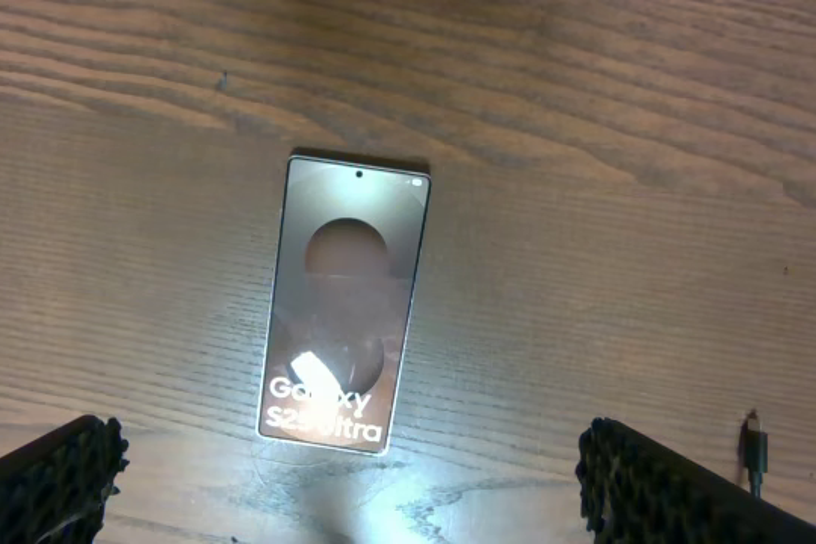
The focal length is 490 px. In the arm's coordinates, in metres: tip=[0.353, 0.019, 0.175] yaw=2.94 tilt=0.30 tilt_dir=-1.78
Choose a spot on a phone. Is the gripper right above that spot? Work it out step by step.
Phone: at (355, 197)
Spot straight below the gripper: (348, 283)
Error right in the image: about 0.004 m
Error up in the image: about 0.048 m
Image right, in the arm's axes = (cos(yaw), sin(yaw)) = (cos(2.94), sin(2.94)) = (-0.980, 0.200)
Image up, in the arm's axes = (-sin(yaw), cos(yaw)) = (-0.200, -0.980)
Move = error right * image right + error up * image up = 0.004 * (-0.980, 0.200) + 0.048 * (-0.200, -0.980) = (-0.014, -0.046) m
New position = tip + move = (0.353, 0.019) + (-0.014, -0.046) = (0.339, -0.027) m
Distance to move = sqrt((-0.014)^2 + (-0.046)^2) = 0.048 m
Lined up (within 0.02 m)? 0.048 >= 0.02, so no
